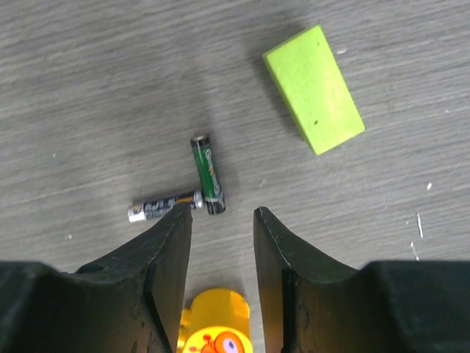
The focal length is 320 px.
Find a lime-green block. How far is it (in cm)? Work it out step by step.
Location: (300, 62)
Edges: (290, 39), (342, 141)
Size in the image = sqrt((342 - 290)^2 + (141 - 39)^2) = 114 px
True size: about 5.0 cm
Distance from the camera = focal length * true size / size in the image = 320 * 5.0 / 114 = 14.0 cm
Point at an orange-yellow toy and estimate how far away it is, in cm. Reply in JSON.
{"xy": [214, 332], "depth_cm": 17.2}
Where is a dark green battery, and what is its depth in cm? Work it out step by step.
Location: (201, 141)
Edges: (199, 136), (217, 214)
Size in the image = sqrt((217 - 199)^2 + (214 - 136)^2) = 80 px
True size: about 4.3 cm
Distance from the camera = focal length * true size / size in the image = 320 * 4.3 / 80 = 17.2 cm
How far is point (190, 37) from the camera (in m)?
0.150
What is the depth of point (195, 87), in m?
0.158
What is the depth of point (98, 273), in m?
0.069
